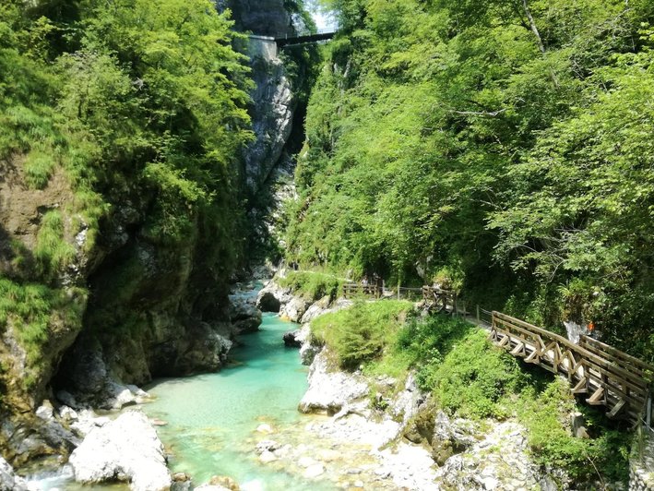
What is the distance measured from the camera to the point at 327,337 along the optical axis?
63.3 ft

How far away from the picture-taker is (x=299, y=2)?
6341 centimetres

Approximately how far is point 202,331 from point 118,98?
11.8 m

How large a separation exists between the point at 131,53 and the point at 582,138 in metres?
18.9

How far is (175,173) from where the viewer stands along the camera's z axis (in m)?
19.8

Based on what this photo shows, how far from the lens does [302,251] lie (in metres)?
43.0

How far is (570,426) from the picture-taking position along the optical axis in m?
9.33

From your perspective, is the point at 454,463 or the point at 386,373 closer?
the point at 454,463

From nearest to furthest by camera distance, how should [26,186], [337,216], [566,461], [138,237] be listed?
[566,461]
[26,186]
[138,237]
[337,216]

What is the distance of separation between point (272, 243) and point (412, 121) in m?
36.5

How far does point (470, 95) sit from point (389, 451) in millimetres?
12146

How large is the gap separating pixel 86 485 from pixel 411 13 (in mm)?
38410

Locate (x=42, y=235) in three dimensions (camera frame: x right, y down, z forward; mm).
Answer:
(-9261, -316, 14395)

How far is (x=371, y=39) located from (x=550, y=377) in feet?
131

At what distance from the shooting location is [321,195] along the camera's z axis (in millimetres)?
43280

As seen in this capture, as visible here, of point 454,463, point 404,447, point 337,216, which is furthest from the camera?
point 337,216

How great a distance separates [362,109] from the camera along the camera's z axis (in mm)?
38958

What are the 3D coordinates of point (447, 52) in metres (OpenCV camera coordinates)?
(5.13, -8.19, 18.24)

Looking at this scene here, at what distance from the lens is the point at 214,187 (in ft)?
81.5

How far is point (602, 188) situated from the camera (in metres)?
7.40

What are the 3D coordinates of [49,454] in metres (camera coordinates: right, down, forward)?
(-7.24, 5.45, 11.50)

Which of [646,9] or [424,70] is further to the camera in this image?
[424,70]

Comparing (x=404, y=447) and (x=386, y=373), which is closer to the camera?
(x=404, y=447)
